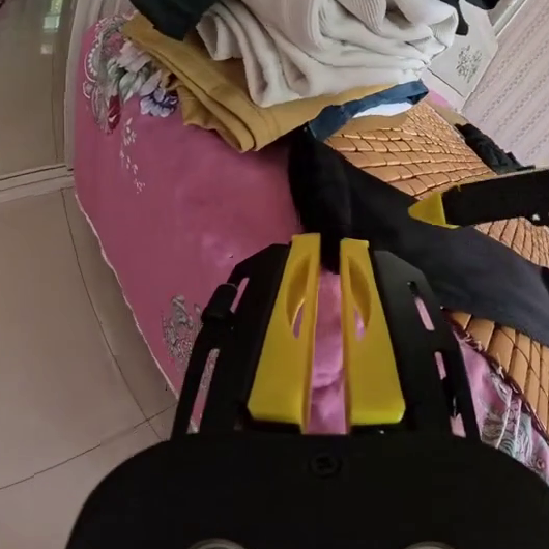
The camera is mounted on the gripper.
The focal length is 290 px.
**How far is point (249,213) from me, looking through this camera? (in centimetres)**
23.0 cm

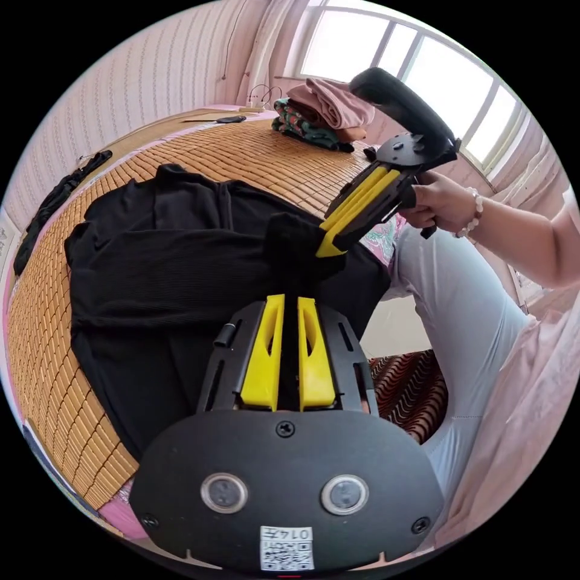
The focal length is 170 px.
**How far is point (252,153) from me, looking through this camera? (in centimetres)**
40.0 cm

